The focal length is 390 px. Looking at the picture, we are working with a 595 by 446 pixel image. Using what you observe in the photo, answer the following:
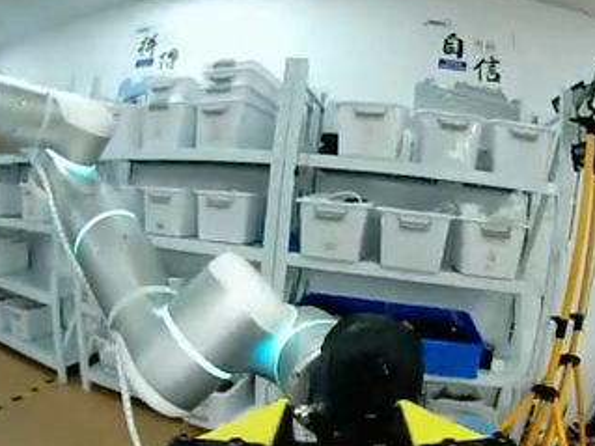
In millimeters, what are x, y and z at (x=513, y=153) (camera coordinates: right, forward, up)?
(872, 1423, 303)

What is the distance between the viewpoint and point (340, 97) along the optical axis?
6.981ft

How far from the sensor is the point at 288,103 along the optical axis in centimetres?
163.4

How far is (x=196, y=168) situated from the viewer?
2.228 metres

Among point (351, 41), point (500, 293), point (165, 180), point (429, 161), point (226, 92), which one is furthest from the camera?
point (165, 180)

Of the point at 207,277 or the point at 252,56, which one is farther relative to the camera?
the point at 252,56

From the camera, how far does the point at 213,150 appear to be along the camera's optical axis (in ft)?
5.662

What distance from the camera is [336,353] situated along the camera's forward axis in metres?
0.238

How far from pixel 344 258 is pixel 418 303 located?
0.719 meters

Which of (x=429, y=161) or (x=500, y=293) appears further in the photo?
(x=500, y=293)

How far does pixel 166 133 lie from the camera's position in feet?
5.941

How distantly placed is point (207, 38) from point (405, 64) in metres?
1.273

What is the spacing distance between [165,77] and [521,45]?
2.229 m

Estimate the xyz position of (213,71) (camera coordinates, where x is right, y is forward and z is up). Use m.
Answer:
(-0.403, 1.726, 0.708)

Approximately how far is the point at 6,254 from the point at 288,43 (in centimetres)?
243.3

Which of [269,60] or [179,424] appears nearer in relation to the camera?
[179,424]

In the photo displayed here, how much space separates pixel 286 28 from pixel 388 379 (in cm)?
238.0

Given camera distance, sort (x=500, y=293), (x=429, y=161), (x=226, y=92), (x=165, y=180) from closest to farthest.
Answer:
1. (x=429, y=161)
2. (x=226, y=92)
3. (x=500, y=293)
4. (x=165, y=180)

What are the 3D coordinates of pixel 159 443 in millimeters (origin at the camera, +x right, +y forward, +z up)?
(-694, 1589, -1020)

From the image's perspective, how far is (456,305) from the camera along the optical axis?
1965 mm

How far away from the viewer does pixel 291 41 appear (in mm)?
2209

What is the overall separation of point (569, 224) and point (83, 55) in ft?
11.229

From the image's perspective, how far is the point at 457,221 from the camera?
1452 millimetres
